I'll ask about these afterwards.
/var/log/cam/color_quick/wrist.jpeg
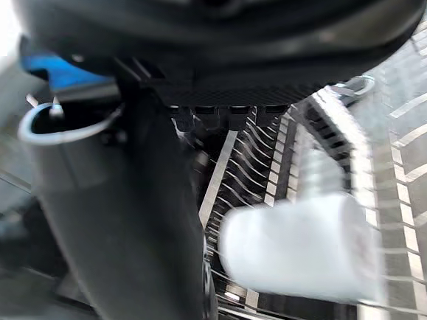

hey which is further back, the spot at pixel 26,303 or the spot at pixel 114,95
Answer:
spot at pixel 26,303
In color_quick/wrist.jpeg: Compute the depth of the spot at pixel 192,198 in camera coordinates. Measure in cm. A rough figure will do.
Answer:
7
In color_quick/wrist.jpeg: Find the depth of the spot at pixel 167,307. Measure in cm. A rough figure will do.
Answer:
6
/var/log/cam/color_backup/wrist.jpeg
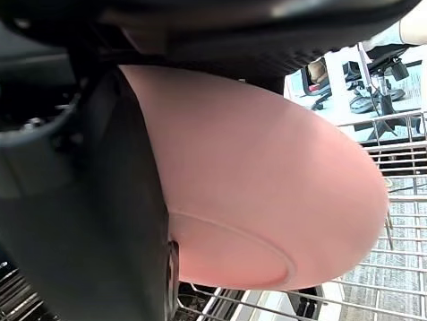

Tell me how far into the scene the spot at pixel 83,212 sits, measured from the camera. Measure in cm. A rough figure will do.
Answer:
5
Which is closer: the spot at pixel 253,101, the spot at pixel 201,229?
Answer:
spot at pixel 253,101
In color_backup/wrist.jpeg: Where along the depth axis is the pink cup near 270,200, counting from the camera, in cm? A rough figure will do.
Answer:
9
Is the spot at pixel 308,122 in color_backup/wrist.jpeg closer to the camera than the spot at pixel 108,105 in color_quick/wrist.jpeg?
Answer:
no
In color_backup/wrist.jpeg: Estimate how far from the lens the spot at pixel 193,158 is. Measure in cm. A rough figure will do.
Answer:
8
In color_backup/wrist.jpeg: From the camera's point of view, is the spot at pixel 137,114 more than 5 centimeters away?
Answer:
yes
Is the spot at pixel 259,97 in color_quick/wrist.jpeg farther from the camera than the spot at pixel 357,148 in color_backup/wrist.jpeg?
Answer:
no
